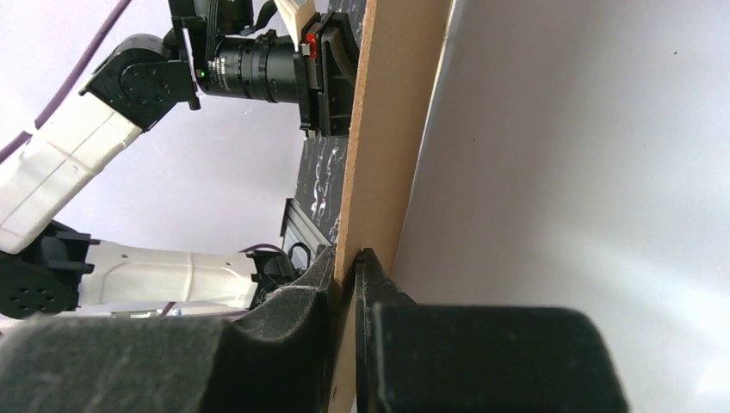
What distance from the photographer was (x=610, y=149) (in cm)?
24.3

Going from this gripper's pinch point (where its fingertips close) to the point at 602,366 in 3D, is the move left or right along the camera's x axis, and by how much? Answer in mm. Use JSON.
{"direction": "right", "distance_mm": 28}

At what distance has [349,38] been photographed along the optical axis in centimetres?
33.7

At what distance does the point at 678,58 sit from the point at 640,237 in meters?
0.11

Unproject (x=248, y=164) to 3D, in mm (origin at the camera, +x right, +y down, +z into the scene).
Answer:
(-242, -94, 771)

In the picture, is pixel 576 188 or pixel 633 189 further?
pixel 576 188

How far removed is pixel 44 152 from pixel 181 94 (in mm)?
137

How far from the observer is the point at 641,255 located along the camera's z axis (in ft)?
0.73

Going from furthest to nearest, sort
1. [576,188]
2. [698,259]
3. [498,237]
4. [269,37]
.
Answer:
[269,37], [498,237], [576,188], [698,259]

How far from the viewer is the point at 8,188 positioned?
1.118 feet

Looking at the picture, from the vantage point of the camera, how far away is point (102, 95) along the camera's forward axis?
0.34 m

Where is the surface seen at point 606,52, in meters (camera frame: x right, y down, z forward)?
(0.163, -0.107, 0.250)

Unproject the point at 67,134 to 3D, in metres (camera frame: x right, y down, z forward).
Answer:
(-0.277, -0.070, 0.343)

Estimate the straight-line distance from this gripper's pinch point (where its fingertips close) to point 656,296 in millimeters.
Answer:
189

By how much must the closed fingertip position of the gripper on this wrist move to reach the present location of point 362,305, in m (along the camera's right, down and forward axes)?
(0.007, 0.005, -0.061)

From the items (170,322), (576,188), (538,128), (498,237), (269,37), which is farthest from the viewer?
(269,37)

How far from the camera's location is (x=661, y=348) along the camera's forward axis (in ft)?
0.69

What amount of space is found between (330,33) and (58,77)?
544mm

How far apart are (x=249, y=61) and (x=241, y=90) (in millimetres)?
29

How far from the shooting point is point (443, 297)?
364 mm

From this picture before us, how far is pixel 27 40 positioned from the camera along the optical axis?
1.834 feet

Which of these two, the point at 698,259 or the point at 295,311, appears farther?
the point at 698,259

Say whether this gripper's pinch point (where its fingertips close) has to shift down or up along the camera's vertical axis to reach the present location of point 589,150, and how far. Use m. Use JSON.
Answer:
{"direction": "up", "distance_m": 0.059}

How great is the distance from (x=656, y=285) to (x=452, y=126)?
222 millimetres

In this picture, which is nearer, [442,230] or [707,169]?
[707,169]

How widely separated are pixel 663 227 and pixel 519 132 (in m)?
0.12

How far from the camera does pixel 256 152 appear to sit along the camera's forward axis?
0.77m
